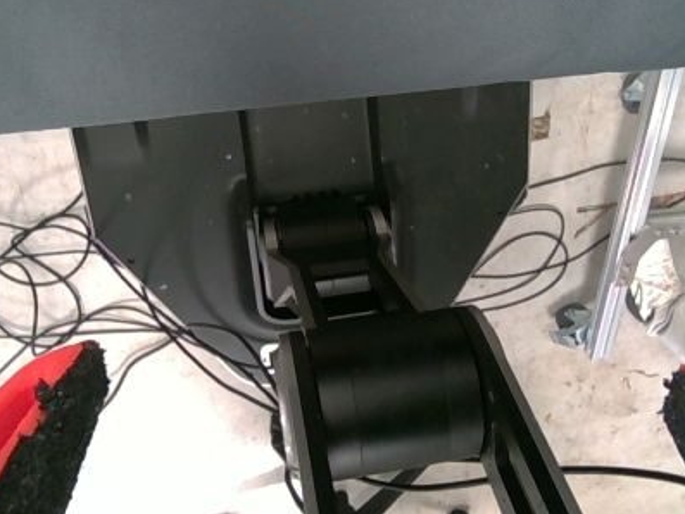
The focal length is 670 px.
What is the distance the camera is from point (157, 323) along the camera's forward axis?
1300mm

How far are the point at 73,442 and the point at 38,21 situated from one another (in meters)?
0.176

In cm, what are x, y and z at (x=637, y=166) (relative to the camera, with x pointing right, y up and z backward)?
(54.3, 16.8, -123.7)

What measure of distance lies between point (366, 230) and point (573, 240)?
0.685 meters

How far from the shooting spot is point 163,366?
135.6 cm

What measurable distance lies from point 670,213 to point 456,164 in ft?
2.043

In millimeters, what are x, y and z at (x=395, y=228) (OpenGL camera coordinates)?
(76, 42, -973)

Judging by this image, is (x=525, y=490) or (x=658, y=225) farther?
(x=658, y=225)

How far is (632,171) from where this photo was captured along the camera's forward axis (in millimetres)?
1246

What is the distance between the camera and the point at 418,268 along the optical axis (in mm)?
1015

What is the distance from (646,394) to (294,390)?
1.463 metres

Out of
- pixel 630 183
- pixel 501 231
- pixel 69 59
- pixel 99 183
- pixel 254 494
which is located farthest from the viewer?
pixel 254 494

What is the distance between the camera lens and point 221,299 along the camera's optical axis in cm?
98.1

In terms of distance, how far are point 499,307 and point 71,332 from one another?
2.882 ft

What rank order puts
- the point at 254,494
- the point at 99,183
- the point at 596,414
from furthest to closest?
the point at 596,414
the point at 254,494
the point at 99,183

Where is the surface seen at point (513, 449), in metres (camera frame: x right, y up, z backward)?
(0.118, -0.133, -0.476)

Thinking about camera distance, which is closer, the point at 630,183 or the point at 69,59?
the point at 69,59

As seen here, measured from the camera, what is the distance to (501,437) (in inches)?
19.51

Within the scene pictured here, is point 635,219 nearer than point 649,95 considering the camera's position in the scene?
No

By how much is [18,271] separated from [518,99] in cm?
90.3

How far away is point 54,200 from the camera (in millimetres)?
1137

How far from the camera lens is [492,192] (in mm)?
974

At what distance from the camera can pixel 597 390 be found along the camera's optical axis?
1668 mm
